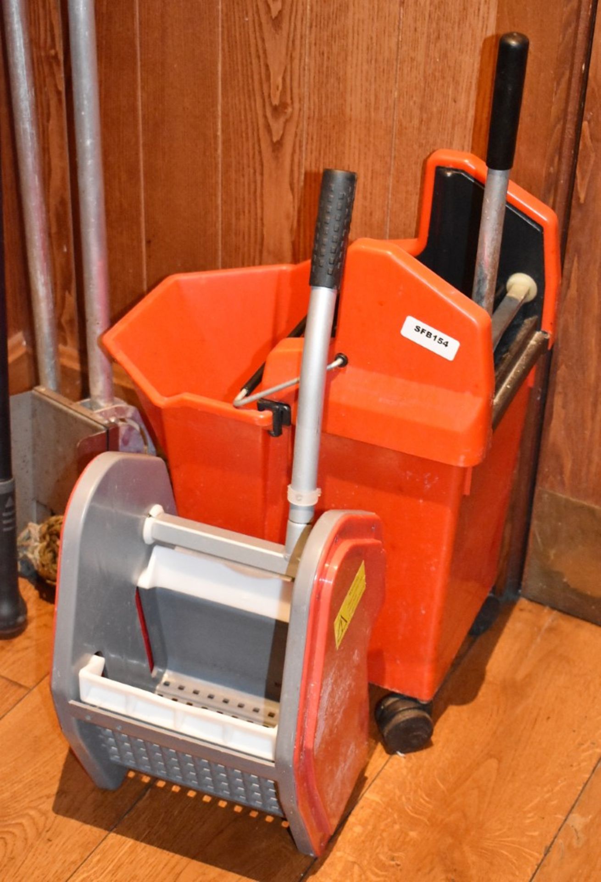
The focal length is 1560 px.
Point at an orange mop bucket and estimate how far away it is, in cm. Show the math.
Position in the image: (377, 407)
Edges: (307, 265), (456, 649)
Size in pixels = √((456 − 307)² + (649 − 265)²) = 412 px
Real size ≈ 41.2 cm
Distance = focal length × real size / size in pixels = 1560 × 41.2 / 412 = 156.0 cm
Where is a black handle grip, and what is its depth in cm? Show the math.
Position in the image: (508, 100)
Edges: (499, 169), (514, 33)
Size in pixels = √((514 − 499)² + (169 − 33)²) = 137 px
Real size ≈ 12.3 cm
Distance = focal length × real size / size in pixels = 1560 × 12.3 / 137 = 140.1 cm
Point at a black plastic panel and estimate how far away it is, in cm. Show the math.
Position in the image: (464, 243)
Edges: (434, 176), (538, 326)
Size in pixels = √((538 − 434)² + (326 − 176)²) = 183 px
Real size ≈ 18.7 cm
Distance = focal length × real size / size in pixels = 1560 × 18.7 / 183 = 159.4 cm
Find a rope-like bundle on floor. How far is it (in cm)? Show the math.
Position in the image: (41, 548)
Edges: (39, 575), (44, 520)
Size in pixels = √((44 − 39)² + (575 − 520)²) = 55 px
Real size ≈ 6.6 cm
Distance = focal length × real size / size in pixels = 1560 × 6.6 / 55 = 187.2 cm
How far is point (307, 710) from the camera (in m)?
1.394
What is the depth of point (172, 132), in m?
1.834
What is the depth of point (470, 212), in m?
1.594
